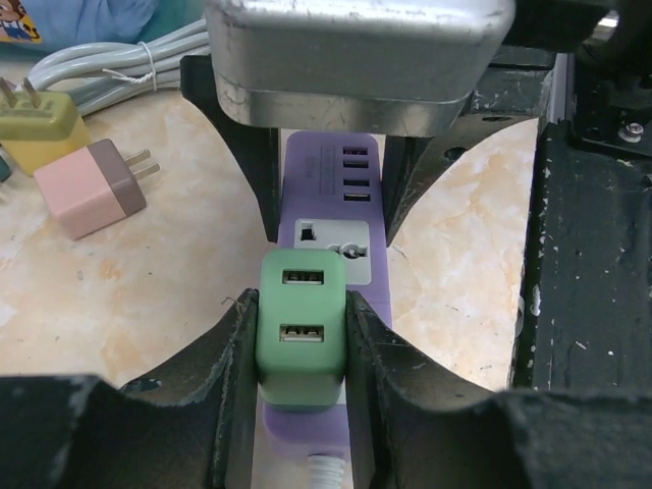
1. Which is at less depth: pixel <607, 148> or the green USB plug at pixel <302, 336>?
The green USB plug at pixel <302, 336>, I think.
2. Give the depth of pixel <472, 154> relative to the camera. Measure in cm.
Maybe 29.1 cm.
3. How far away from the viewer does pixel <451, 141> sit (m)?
Depth: 0.152 m.
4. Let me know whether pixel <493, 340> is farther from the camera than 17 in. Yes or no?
no
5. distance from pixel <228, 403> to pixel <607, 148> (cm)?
Looks like 30.6 cm.
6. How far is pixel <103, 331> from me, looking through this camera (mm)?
208 mm or so.
